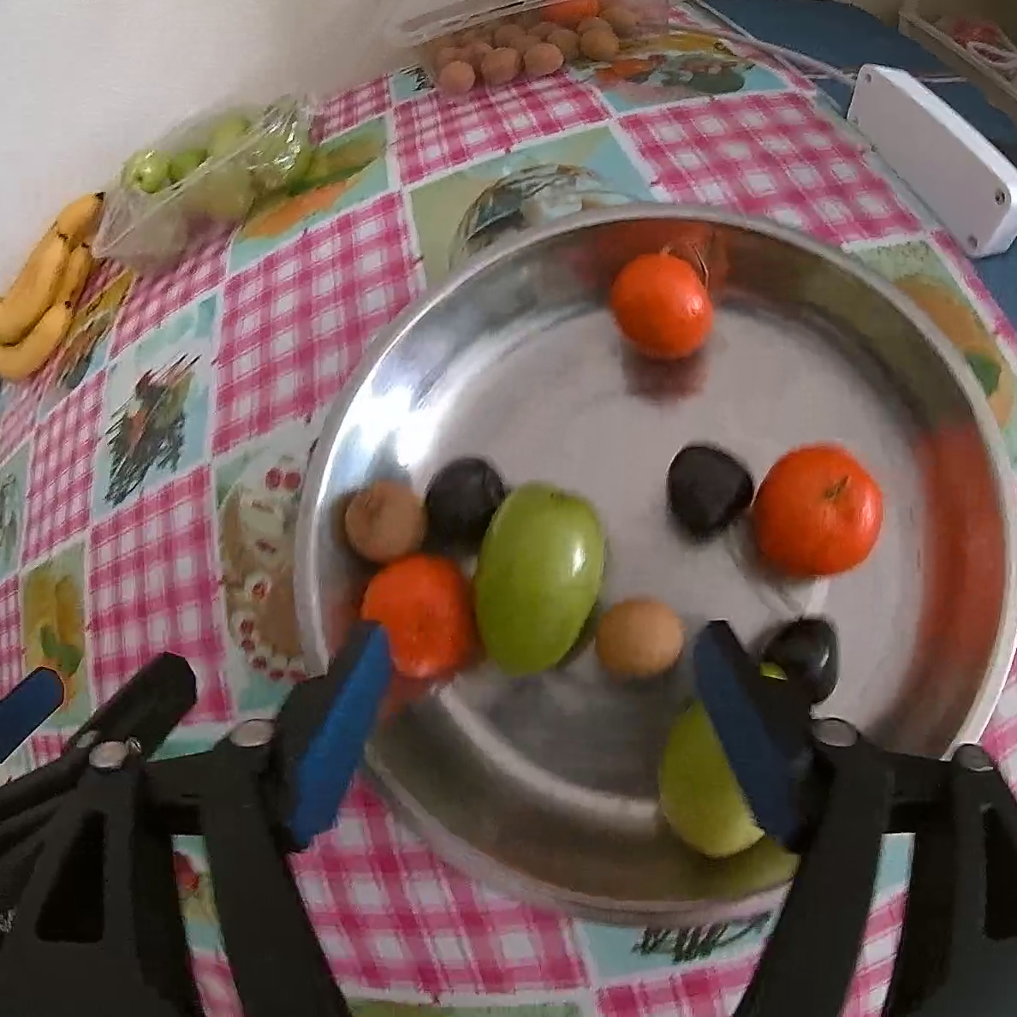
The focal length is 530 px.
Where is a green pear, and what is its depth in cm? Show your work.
Pixel: (538, 578)
Edges: (505, 671), (565, 492)
Size in the image = sqrt((565 - 505)^2 + (671 - 492)^2) = 189 px
True size: about 5.4 cm
Depth = focal length * true size / size in the image = 530 * 5.4 / 189 = 15.1 cm
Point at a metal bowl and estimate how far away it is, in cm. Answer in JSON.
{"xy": [529, 779], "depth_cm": 14.9}
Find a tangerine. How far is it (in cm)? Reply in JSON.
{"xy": [662, 304], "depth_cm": 16.2}
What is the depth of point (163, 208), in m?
0.23
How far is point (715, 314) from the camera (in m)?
0.18
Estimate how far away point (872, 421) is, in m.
0.16
